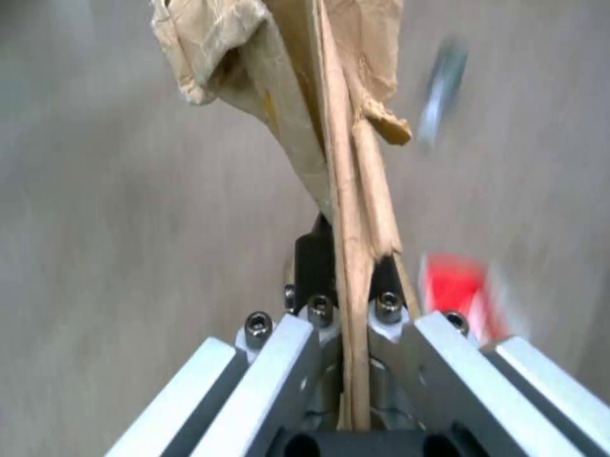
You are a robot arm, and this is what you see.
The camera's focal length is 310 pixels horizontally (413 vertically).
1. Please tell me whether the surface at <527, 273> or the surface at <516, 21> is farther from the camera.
surface at <516, 21>
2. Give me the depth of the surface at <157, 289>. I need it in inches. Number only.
15.8
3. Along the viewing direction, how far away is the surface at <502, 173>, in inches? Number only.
21.5
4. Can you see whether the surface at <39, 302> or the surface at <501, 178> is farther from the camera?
surface at <501, 178>
